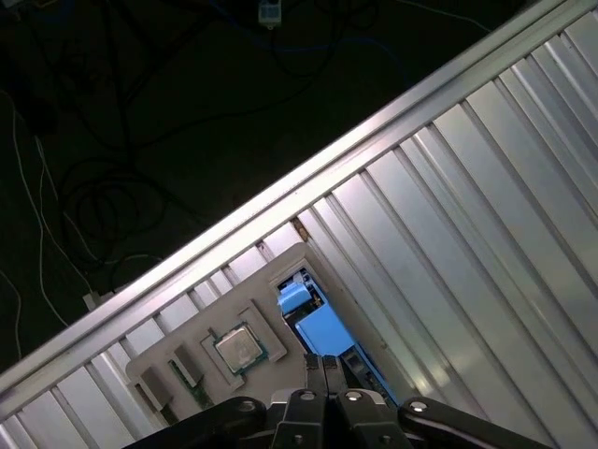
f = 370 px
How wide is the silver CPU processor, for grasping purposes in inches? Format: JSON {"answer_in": 1.3}
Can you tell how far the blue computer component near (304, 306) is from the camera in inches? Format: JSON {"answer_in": 7.7}
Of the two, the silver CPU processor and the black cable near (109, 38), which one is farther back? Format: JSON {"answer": "black cable"}
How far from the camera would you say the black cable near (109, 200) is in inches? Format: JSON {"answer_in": 46.4}
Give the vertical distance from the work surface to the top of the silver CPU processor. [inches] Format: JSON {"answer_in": 0.8}
